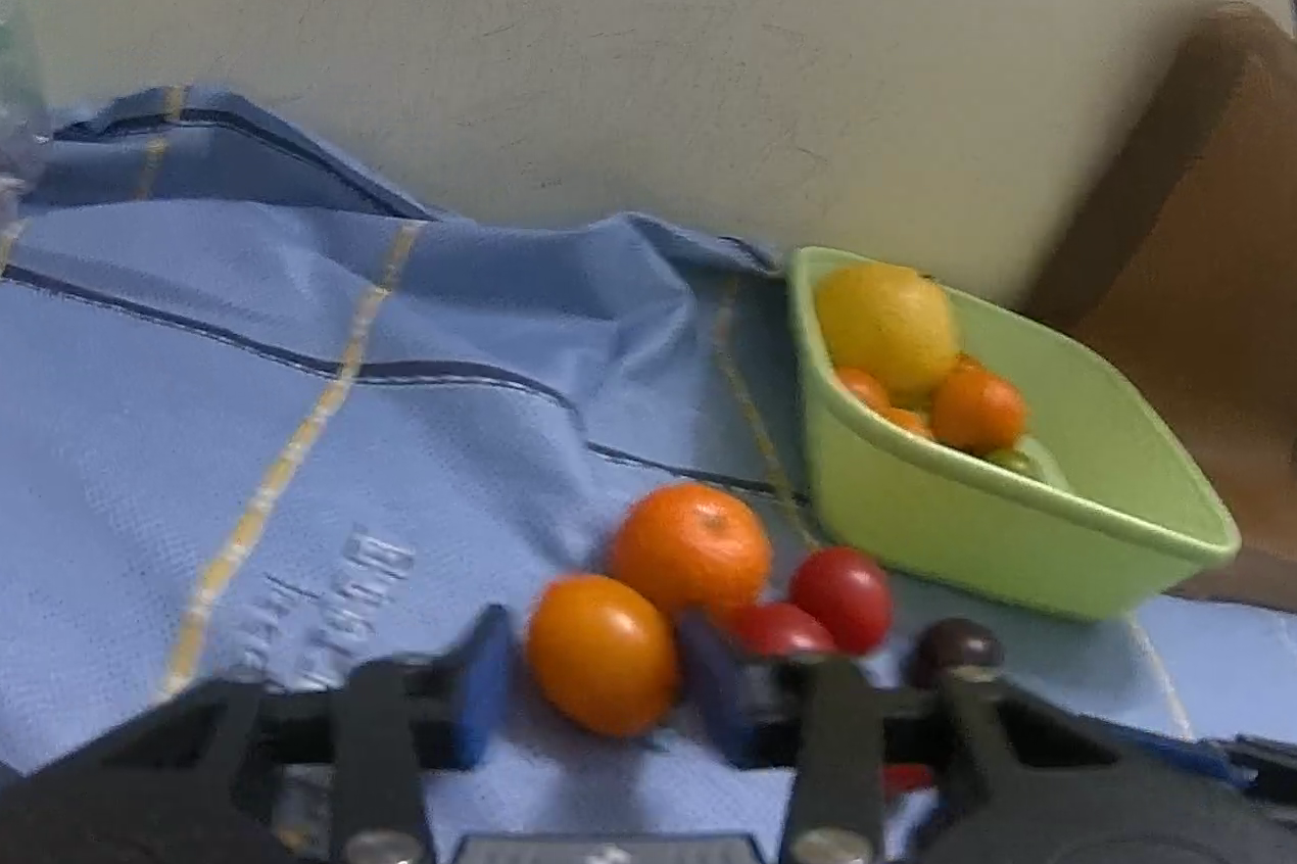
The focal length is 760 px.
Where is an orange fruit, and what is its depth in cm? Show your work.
Position in the image: (606, 655)
Edge pixels: (532, 615), (674, 700)
Apparent span = √((674 − 532)² + (700 − 615)²) = 165 px
Physical span ≈ 3.4 cm
Distance = focal length × physical span / apparent span = 760 × 3.4 / 165 = 15.7 cm
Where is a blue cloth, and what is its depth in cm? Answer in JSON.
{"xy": [128, 463], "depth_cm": 16.9}
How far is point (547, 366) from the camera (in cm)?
25.2
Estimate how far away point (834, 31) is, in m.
0.26
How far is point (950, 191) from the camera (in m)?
0.31
